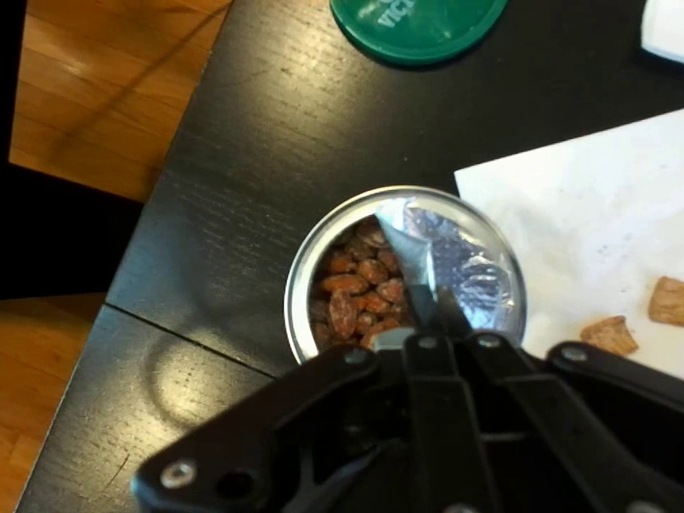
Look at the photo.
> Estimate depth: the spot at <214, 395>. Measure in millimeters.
247 millimeters.
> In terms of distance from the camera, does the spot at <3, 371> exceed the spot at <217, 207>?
Yes.
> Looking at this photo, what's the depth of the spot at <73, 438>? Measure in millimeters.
250 millimeters.
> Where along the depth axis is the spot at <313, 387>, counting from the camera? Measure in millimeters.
108 millimeters.
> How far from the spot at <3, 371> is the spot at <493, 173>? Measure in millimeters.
1129 millimeters.
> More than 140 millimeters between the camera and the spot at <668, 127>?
Yes.
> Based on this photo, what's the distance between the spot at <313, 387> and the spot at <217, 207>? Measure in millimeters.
157 millimeters.
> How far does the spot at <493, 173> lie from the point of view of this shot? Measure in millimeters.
241 millimeters.
